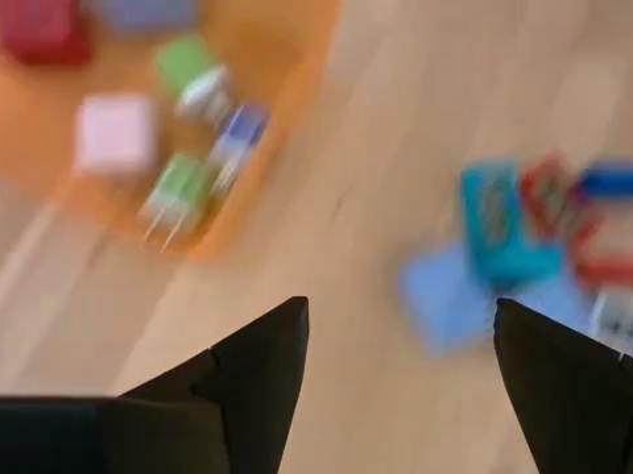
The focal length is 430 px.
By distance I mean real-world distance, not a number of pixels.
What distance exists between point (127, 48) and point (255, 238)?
16.4 cm

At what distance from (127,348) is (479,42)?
33.1 cm

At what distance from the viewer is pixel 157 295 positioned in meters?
0.279

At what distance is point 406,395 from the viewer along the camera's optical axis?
0.270 meters

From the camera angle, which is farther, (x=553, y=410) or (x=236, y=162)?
(x=236, y=162)

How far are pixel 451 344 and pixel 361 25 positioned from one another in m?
0.243

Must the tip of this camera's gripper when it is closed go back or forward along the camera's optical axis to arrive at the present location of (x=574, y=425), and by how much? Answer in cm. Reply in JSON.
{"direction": "back", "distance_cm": 4.0}

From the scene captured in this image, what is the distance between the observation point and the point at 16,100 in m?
0.302

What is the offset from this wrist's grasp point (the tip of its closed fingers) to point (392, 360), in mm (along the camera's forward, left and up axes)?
(166, -28, -60)

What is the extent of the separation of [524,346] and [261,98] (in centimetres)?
26.7

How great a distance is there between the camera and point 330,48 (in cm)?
31.7

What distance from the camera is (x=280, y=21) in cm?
31.8

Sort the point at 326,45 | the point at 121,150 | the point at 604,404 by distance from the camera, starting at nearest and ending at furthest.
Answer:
the point at 604,404
the point at 121,150
the point at 326,45

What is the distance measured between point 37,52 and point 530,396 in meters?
0.335

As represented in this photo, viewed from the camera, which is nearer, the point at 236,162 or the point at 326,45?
the point at 236,162

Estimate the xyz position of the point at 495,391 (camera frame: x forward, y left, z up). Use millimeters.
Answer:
(271, -119, -103)

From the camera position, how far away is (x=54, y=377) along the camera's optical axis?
269 mm

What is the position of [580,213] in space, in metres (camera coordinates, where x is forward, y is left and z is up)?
(0.281, -0.186, 0.016)

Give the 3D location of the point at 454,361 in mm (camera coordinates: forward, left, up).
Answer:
(274, -92, -83)

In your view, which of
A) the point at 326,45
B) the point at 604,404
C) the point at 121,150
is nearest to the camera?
the point at 604,404

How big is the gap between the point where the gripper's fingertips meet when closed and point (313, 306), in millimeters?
175

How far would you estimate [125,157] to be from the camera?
265 mm

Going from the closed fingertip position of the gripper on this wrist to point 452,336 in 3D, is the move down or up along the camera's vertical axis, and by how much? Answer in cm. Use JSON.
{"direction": "down", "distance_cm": 4.0}

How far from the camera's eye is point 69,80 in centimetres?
30.6

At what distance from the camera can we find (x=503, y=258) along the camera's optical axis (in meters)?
0.259

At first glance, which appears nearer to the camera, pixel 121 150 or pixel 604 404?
pixel 604 404

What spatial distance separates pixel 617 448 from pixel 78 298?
0.291m
